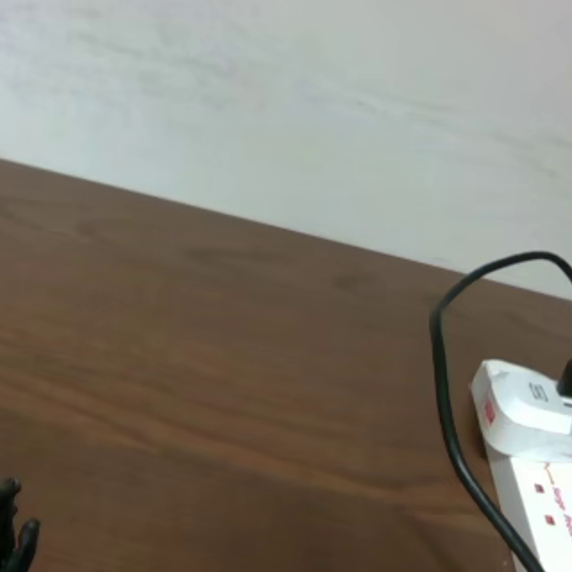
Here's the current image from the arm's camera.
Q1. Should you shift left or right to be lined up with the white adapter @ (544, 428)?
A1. Right

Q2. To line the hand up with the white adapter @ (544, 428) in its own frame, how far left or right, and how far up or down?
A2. Right: 0.139m and down: 0.119m

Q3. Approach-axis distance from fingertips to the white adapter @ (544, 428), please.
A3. Roughly 0.199m

